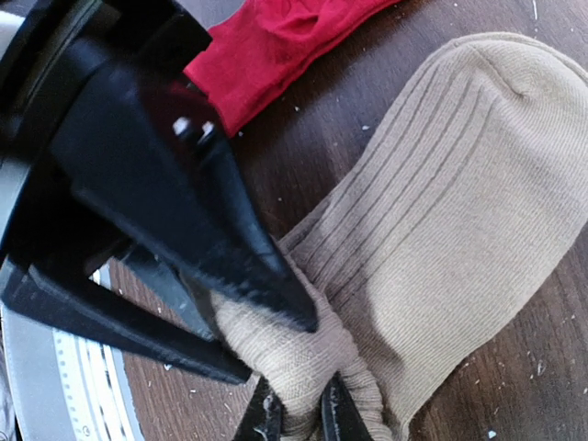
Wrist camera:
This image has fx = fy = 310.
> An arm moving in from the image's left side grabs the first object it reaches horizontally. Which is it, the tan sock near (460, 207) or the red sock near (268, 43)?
The red sock
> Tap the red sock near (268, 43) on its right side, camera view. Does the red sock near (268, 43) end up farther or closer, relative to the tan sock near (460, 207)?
Farther
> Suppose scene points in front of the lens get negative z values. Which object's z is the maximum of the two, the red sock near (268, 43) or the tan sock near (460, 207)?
The tan sock
